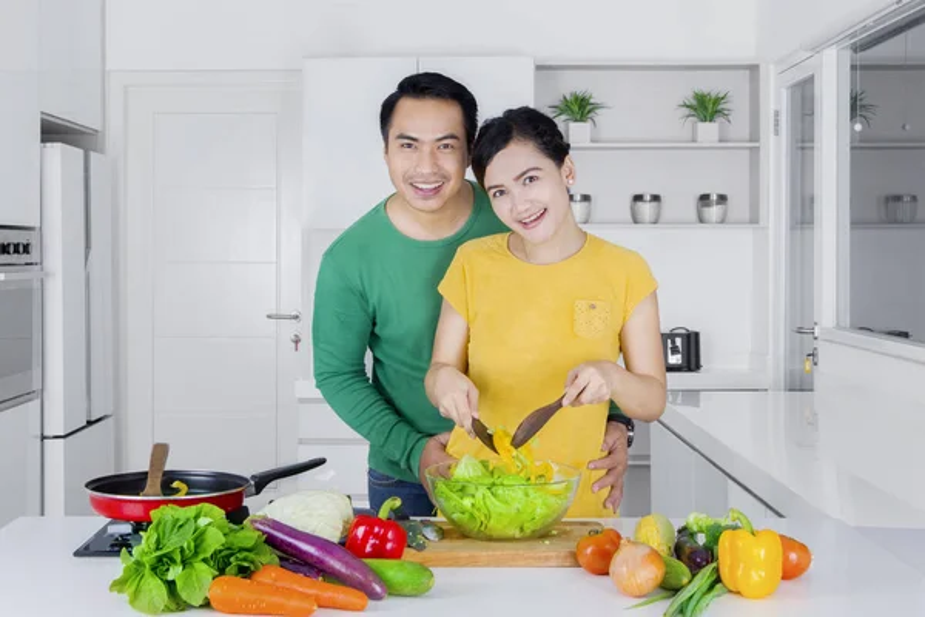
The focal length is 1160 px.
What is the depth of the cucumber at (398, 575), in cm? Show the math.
Endpoints: (362, 560), (433, 585)
True size ≈ 10.1 cm
Apparent size = √((433 - 362)² + (585 - 560)²) = 75 px
Distance from the camera = focal length × true size / apparent size = 1160 × 10.1 / 75 = 156.2 cm
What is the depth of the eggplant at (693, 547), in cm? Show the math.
Endpoints: (678, 528), (707, 565)
True size ≈ 6.5 cm
Apparent size = √((707 - 678)² + (565 - 528)²) = 47 px
Distance from the camera = focal length × true size / apparent size = 1160 × 6.5 / 47 = 160.4 cm
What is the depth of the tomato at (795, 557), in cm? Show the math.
Endpoints: (785, 535), (785, 580)
True size ≈ 6.3 cm
Apparent size = 580 - 535 = 45 px
Distance from the camera = focal length × true size / apparent size = 1160 × 6.3 / 45 = 162.4 cm
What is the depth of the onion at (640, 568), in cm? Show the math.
Endpoints: (637, 541), (637, 598)
True size ≈ 7.6 cm
Apparent size = 598 - 541 = 57 px
Distance from the camera = focal length × true size / apparent size = 1160 × 7.6 / 57 = 154.7 cm
